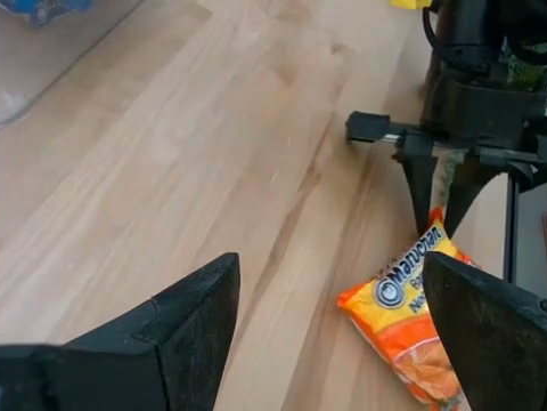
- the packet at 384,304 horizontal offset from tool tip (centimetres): 4.9 right
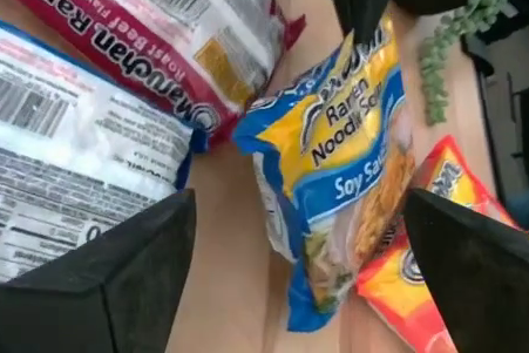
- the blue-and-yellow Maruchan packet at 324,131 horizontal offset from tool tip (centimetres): 1.2 right
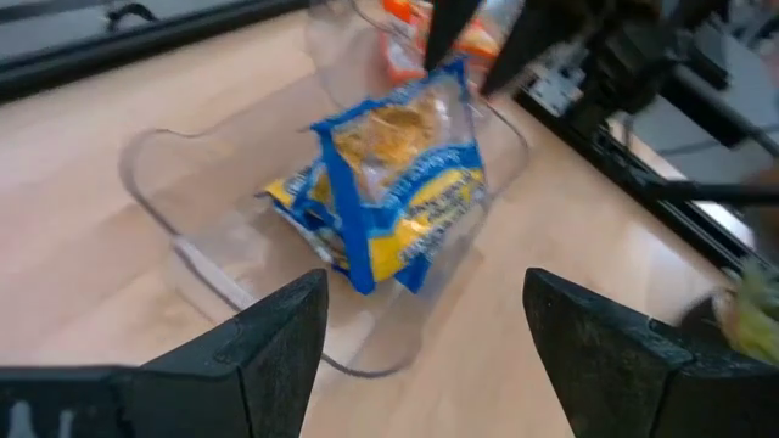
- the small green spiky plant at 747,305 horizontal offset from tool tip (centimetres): 33.9 right
